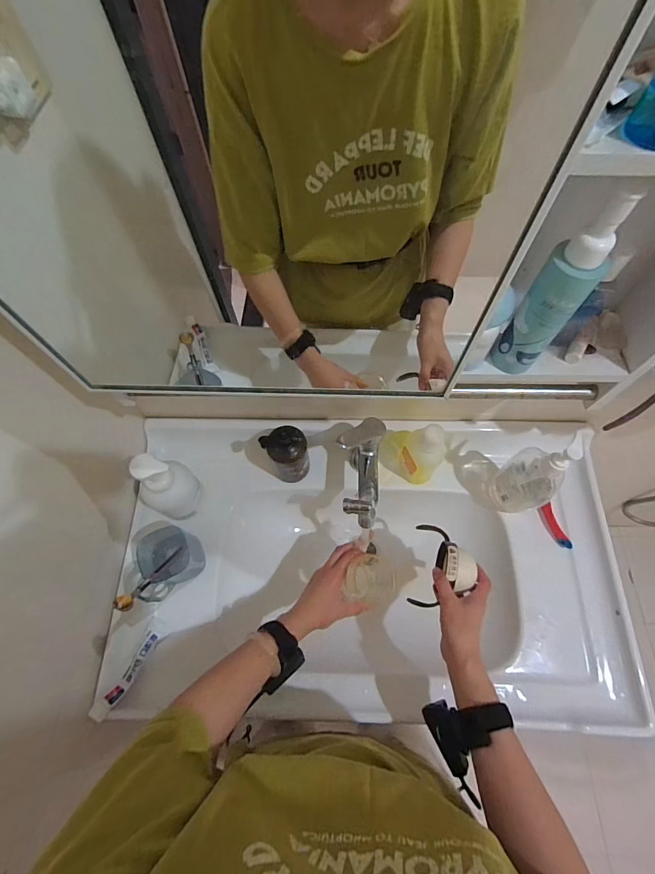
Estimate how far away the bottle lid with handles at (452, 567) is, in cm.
56.4
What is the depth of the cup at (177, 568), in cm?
59.3
